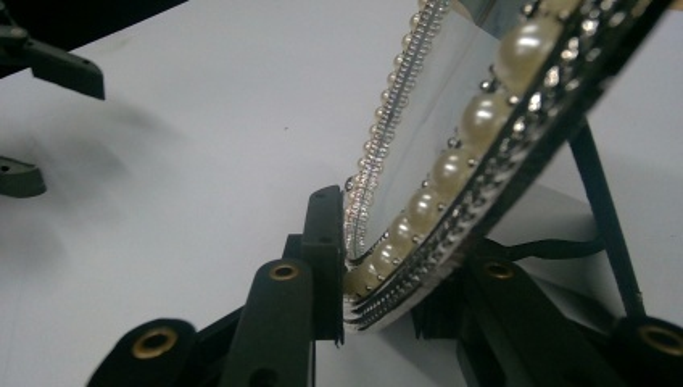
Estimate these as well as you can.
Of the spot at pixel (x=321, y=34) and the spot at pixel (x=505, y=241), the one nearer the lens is the spot at pixel (x=505, y=241).
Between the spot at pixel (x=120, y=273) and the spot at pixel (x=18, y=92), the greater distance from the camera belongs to the spot at pixel (x=18, y=92).
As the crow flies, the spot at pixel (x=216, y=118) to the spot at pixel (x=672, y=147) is 27 cm.
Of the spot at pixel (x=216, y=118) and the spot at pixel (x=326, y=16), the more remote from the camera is the spot at pixel (x=326, y=16).
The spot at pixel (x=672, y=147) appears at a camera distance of 18 cm.
